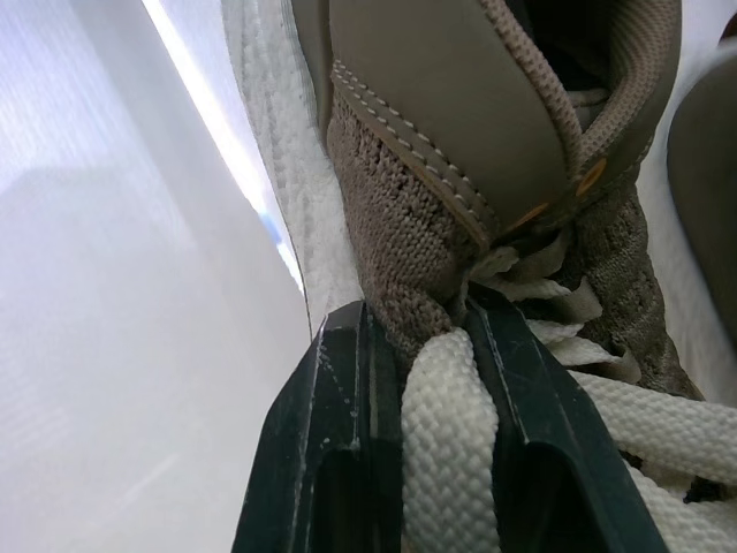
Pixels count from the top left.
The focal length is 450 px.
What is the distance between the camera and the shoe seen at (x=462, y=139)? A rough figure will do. The distance between the lens and the shoe seen at (x=462, y=139) is 6 centimeters.
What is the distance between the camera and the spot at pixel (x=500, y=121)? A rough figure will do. The distance between the lens and the spot at pixel (x=500, y=121) is 6 centimeters.
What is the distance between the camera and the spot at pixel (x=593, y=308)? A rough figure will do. The distance between the lens and the spot at pixel (x=593, y=308) is 10 centimeters.
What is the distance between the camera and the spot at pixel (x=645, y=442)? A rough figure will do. The distance between the lens and the spot at pixel (x=645, y=442) is 8 centimeters.
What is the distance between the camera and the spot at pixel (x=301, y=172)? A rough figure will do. The distance between the lens and the spot at pixel (x=301, y=172) is 11 centimeters.
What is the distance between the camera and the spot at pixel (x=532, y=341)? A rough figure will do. The distance between the lens and the spot at pixel (x=532, y=341) is 7 centimeters.
